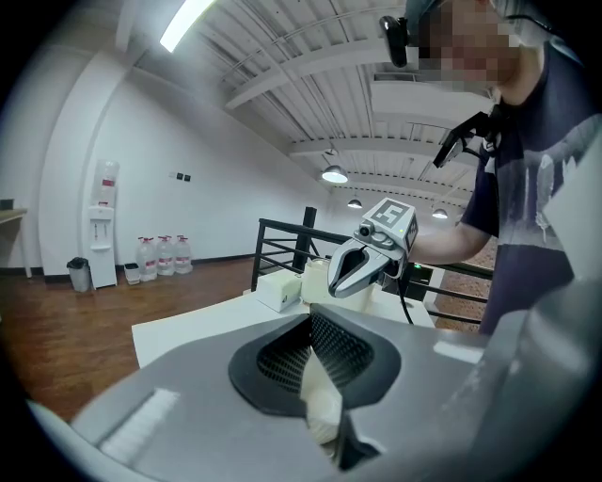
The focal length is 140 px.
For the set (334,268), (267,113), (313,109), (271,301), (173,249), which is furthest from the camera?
(267,113)

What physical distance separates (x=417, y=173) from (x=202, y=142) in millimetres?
4312

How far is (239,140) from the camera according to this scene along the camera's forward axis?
80.55 inches

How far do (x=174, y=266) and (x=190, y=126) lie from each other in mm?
1984

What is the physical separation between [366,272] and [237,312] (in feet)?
1.04

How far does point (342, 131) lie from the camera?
2129 millimetres

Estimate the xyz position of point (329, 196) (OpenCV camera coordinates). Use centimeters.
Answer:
(87.4, -146.3, 481.3)

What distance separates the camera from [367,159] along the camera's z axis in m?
2.83

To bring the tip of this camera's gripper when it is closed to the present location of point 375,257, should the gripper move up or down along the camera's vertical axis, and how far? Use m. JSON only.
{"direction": "up", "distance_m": 0.023}

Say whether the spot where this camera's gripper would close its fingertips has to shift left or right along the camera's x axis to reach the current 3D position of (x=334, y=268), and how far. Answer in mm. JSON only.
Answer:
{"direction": "right", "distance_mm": 40}

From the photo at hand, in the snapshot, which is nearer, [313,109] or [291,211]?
[313,109]

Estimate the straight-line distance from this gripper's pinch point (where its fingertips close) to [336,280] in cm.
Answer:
10.7

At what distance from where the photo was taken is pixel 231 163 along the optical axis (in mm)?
2075

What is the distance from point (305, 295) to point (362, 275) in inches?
10.50

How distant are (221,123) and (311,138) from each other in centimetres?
171.8

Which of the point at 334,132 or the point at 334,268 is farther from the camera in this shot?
the point at 334,132

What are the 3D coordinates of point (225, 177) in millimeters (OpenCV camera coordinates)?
(-1298, -996, 2055)

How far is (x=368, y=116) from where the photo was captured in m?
1.59

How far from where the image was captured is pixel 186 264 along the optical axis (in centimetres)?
163.0

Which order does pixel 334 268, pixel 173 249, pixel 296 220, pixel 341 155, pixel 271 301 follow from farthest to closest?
pixel 296 220, pixel 341 155, pixel 173 249, pixel 271 301, pixel 334 268

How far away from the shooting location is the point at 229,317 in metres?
0.29

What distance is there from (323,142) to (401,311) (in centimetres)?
299.0

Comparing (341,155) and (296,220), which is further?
(296,220)

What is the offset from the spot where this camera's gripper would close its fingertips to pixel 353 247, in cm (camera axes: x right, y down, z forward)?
(7.9, -3.7, 13.6)

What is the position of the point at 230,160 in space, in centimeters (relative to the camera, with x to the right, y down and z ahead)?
(-122.7, -129.6, 204.8)

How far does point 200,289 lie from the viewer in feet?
4.67

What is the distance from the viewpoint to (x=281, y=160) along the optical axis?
2899 mm
